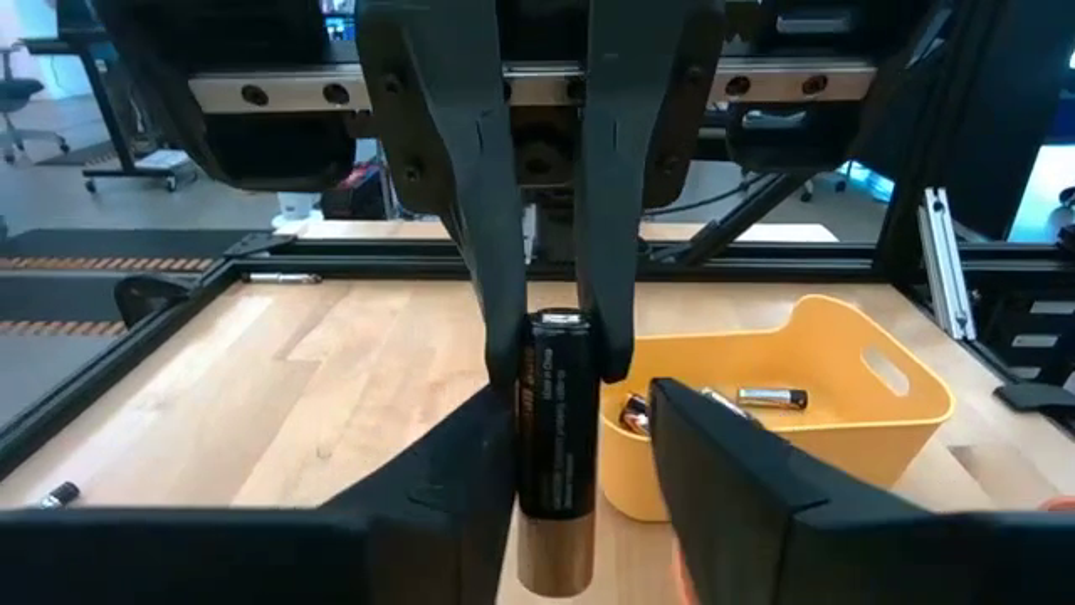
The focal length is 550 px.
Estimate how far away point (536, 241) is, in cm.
59.9
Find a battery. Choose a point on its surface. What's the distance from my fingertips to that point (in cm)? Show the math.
Where the fingertips would meet: at (592, 403), depth ≈ 11.0 cm
Battery: at (558, 370), depth ≈ 9.0 cm
Ahead = object depth - fingertip depth = 9.0 - 11.0 = -2.0 cm
Right of the fingertips ≈ -0.7 cm
Down from the fingertips ≈ -0.9 cm
Straight-line distance = √(ahead² + right² + down²) = √((-2.0)² + (-0.7)² + (-0.9)²) = 2.3 cm
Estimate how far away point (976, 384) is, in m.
0.431
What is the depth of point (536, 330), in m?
0.089
